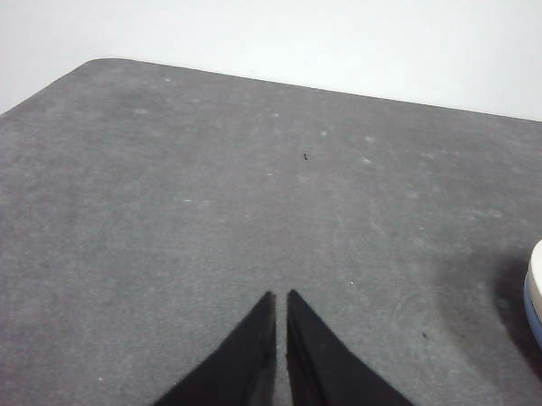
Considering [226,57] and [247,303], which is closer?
[247,303]

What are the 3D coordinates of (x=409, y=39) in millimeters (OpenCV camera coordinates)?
(226, -268, 666)

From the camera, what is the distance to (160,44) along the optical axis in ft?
2.227

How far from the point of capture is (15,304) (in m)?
0.254

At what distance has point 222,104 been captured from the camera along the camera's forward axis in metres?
0.587

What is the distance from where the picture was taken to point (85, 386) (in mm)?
216

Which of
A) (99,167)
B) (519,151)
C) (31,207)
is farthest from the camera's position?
(519,151)

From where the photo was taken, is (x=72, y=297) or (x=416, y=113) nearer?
(x=72, y=297)

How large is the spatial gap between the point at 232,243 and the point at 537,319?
219mm

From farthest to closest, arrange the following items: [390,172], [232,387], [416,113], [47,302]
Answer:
[416,113]
[390,172]
[47,302]
[232,387]

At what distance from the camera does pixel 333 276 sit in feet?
1.022

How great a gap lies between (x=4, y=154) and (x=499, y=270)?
0.462m

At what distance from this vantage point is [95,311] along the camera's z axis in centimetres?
25.7

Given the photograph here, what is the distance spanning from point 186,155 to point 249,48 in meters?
0.317

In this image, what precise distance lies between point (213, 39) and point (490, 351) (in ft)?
1.955

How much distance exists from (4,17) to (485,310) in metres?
0.778

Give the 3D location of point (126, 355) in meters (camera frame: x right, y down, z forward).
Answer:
(-0.082, 0.087, 0.235)

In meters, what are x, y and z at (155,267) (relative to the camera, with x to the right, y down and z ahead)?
(-0.083, 0.046, 0.296)

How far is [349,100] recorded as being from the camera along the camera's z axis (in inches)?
26.99

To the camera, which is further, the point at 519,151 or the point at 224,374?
the point at 519,151

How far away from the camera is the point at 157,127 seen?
0.493 m

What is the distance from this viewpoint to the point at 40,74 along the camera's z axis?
0.707m
